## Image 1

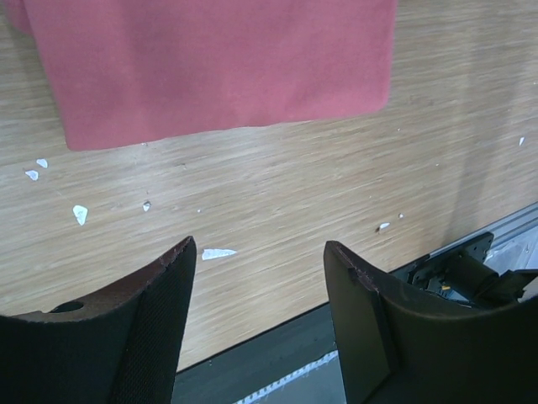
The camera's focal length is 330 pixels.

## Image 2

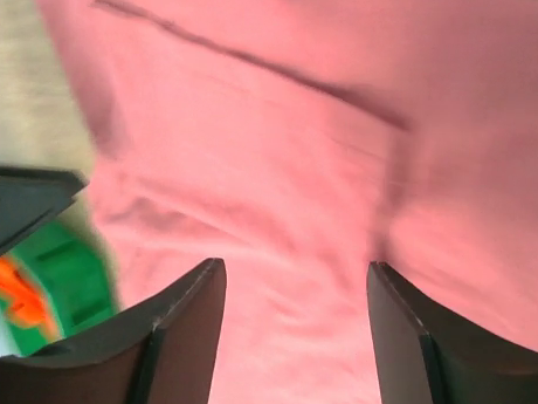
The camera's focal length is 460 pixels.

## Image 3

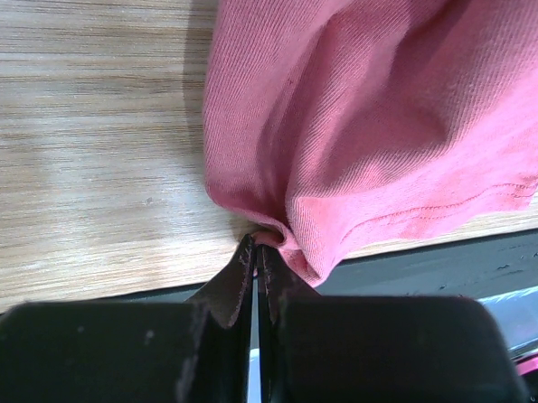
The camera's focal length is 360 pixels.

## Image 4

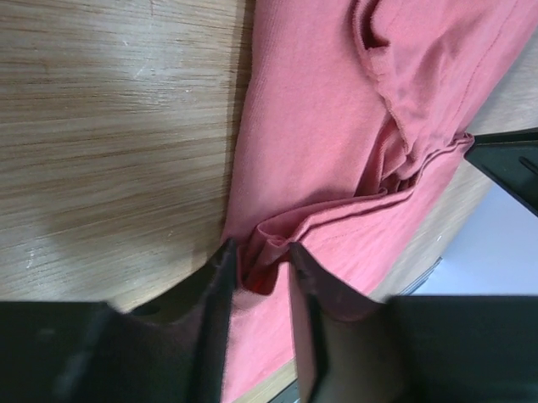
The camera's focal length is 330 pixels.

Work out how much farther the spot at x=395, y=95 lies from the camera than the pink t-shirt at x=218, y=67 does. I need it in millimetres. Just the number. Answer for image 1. 105
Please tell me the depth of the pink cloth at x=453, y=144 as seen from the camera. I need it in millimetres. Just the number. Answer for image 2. 146
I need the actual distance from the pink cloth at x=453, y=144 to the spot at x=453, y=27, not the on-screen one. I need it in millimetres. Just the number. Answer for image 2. 36
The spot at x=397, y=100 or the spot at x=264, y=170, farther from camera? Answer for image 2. spot at x=264, y=170
